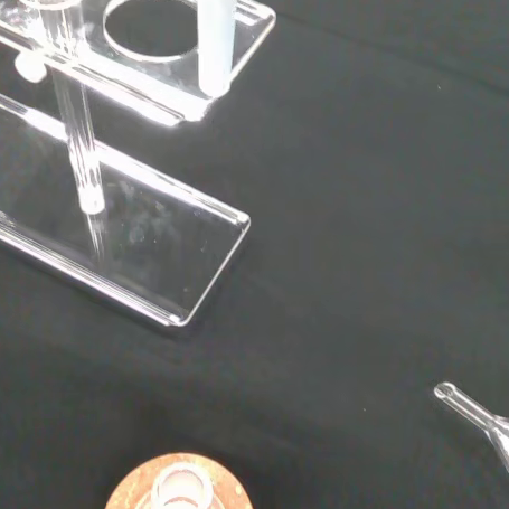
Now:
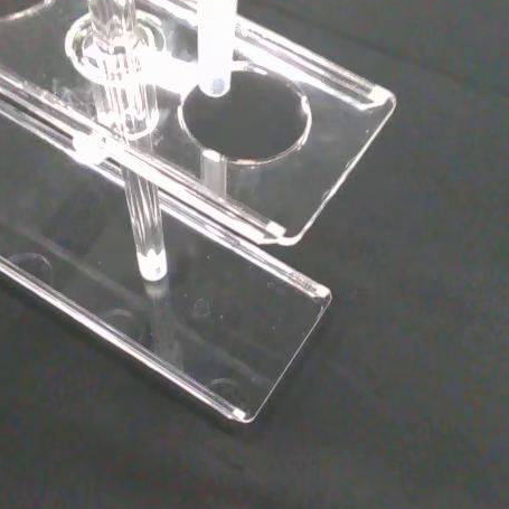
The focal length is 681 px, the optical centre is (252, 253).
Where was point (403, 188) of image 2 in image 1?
[309, 133]
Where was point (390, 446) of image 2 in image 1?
[304, 338]
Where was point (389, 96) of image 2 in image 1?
[271, 13]
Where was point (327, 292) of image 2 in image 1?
[246, 218]
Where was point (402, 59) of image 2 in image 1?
[305, 27]
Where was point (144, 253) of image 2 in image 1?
[83, 185]
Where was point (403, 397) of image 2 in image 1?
[314, 299]
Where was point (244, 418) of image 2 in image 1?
[179, 322]
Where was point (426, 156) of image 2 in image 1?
[329, 106]
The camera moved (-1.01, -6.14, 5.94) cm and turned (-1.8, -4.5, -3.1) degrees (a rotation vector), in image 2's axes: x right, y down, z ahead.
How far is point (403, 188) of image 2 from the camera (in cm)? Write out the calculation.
In image 1: (309, 133)
Lens distortion: small
Corrected for the turn = (309, 133) rotated by (1.8, 4.5, 3.1) degrees = (371, 114)
Shift in y = 114 - 188 = -74 px
Pixels from centre = 114 - 253 = -139 px
Depth = (focal length · move down - pixels from centre · move ahead) / shift = (681 · (-6.14) - (-139) · 5.94) / (-74) = (-4181.34 - (-825.66)) / (-74) = -3355.68 / (-74) = 45.3 cm
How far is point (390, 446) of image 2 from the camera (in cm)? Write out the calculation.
In image 1: (304, 338)
Lens distortion: small
Corrected for the turn = (304, 338) rotated by (1.8, 4.5, 3.1) degrees = (354, 321)
Shift in y = 321 - 446 = -125 px
Pixels from centre = 321 - 253 = 68 px
Depth = (focal length · move down - pixels from centre · move ahead) / shift = (681 · (-6.14) - 68 · 5.94) / (-125) = (-4181.34 - 403.92) / (-125) = -4585.26 / (-125) = 36.7 cm
